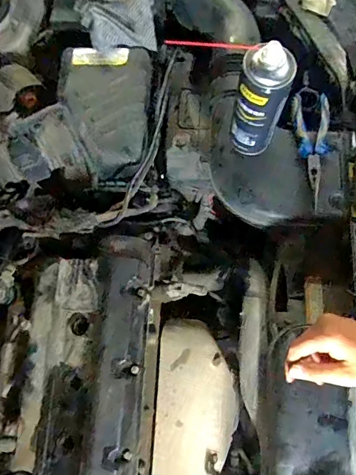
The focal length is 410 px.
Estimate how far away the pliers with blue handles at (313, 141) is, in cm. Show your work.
Edge pixels: (311, 88), (314, 210)
True span ≈ 18.7 cm
Span in the image = √((314 − 311)² + (210 − 88)²) = 122 px
Distance = focal length × true span / span in the image = 410 × 18.7 / 122 = 62.8 cm
